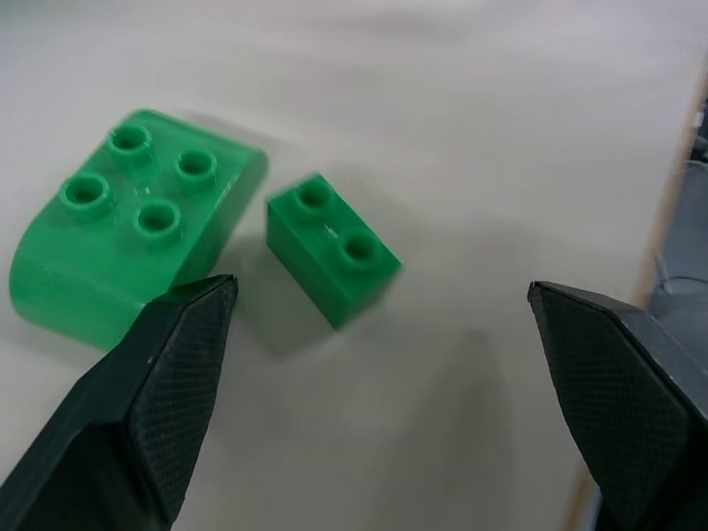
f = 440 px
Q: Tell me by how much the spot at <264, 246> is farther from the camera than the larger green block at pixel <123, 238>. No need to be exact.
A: 0.02 m
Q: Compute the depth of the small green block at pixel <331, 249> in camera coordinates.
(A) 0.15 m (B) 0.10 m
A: B
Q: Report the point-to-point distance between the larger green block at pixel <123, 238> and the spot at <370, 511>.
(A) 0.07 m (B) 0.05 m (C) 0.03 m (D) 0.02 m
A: A
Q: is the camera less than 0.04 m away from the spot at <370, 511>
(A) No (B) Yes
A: A
